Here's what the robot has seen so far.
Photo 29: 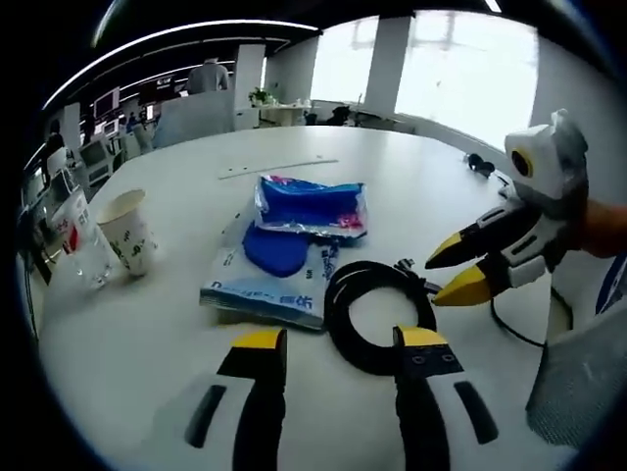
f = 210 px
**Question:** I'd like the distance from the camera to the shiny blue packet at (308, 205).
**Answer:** About 24.9 centimetres

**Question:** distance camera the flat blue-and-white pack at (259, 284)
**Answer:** About 17.9 centimetres

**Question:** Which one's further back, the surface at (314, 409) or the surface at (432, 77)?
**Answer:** The surface at (432, 77)

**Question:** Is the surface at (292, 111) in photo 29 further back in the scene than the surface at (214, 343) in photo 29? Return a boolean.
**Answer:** True

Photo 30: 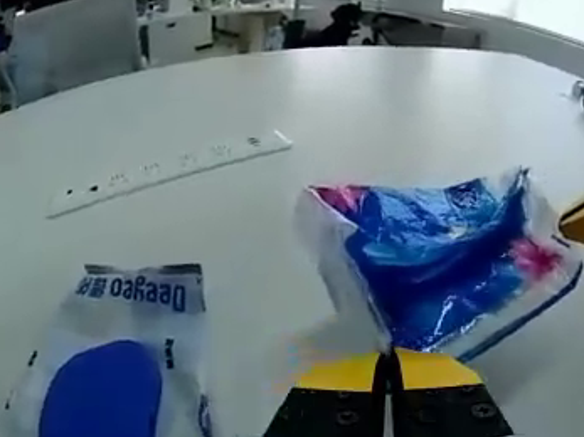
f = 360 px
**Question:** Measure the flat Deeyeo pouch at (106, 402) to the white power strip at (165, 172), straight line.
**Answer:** About 26.1 centimetres

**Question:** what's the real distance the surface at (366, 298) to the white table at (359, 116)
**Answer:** About 41.4 centimetres

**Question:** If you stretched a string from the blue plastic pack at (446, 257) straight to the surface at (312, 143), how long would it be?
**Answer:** About 30.4 centimetres

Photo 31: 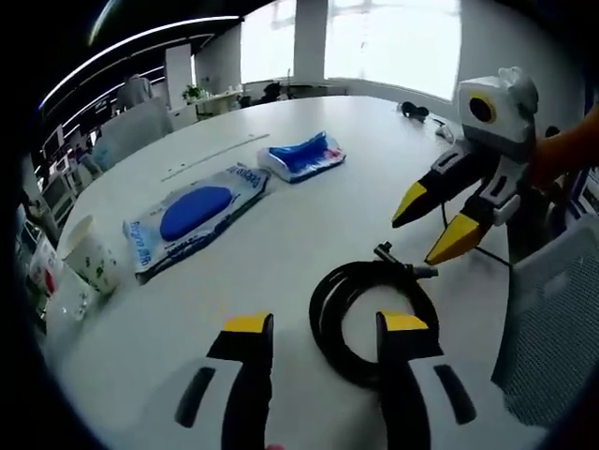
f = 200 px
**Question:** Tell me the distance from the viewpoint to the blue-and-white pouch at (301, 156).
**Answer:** About 31.5 centimetres

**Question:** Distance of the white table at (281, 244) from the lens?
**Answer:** About 20.0 centimetres

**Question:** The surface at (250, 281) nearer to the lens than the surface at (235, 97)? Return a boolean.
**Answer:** True

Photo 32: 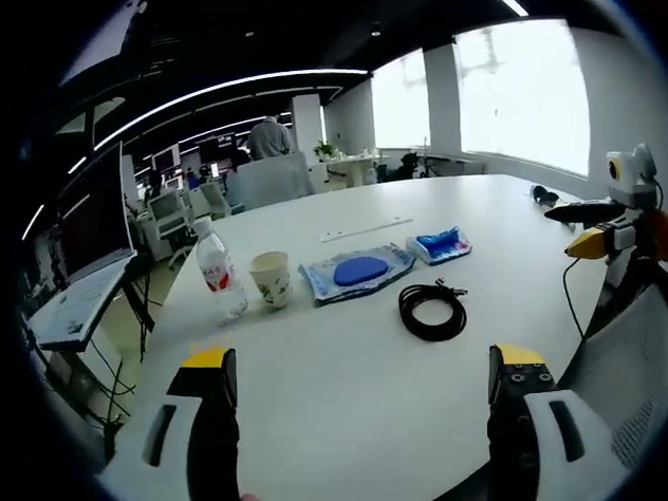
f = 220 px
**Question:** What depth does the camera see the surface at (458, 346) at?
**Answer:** About 24.4 centimetres

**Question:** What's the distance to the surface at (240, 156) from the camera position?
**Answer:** About 291.8 centimetres

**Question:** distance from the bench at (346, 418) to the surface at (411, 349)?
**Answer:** About 12.5 centimetres

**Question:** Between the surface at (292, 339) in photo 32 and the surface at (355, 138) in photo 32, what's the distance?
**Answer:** About 555.4 centimetres

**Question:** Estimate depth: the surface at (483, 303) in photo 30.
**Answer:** About 13.3 centimetres

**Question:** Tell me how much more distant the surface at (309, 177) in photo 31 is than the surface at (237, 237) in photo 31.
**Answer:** About 9.2 centimetres

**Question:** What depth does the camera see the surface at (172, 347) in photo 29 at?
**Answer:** About 11.6 centimetres

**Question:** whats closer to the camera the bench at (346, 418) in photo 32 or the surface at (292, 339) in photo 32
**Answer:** The bench at (346, 418) in photo 32

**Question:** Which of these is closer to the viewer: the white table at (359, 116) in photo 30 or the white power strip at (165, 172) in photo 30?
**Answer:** The white power strip

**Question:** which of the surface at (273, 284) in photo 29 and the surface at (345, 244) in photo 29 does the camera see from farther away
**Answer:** The surface at (345, 244) in photo 29

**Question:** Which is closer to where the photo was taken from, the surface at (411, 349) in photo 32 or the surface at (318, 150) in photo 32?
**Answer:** The surface at (411, 349) in photo 32

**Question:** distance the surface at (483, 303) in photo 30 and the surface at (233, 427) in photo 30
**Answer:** About 13.7 centimetres

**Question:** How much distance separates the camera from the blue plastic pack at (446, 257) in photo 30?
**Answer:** About 14.0 centimetres

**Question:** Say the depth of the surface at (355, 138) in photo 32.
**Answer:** About 501.1 centimetres

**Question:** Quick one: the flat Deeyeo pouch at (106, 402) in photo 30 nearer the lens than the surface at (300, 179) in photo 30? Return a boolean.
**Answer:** True

